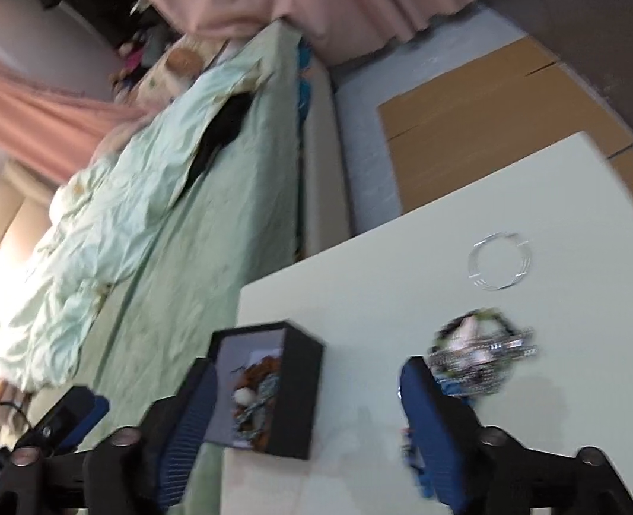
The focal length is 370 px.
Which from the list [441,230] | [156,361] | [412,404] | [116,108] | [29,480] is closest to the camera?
[29,480]

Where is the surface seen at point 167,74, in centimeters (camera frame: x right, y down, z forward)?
(-73.9, -92.9, 157.0)

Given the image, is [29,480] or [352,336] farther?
[352,336]

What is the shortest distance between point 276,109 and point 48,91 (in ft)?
5.20

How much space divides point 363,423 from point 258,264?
31.4 cm

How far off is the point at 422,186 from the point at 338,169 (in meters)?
0.24

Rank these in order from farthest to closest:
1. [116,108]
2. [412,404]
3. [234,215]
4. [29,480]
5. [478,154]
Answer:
1. [116,108]
2. [478,154]
3. [234,215]
4. [412,404]
5. [29,480]

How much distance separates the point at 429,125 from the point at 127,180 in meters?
1.04

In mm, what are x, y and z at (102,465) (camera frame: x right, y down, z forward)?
(-46, 45, 60)

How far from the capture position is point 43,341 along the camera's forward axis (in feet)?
2.79

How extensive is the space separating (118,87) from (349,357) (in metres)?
2.36

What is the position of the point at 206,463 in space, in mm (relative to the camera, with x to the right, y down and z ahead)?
(-122, 229, 350)

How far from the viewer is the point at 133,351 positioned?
573 mm

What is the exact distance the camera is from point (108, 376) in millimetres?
594

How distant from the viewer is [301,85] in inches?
42.70

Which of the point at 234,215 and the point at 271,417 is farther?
the point at 234,215

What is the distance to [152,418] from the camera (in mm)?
80

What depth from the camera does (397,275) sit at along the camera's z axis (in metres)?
0.33

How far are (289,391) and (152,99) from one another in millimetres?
1877

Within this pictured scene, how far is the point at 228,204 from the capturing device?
63.5 centimetres

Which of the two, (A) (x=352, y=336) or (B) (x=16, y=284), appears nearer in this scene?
(A) (x=352, y=336)

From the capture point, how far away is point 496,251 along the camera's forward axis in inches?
10.99

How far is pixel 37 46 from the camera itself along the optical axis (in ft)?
4.82
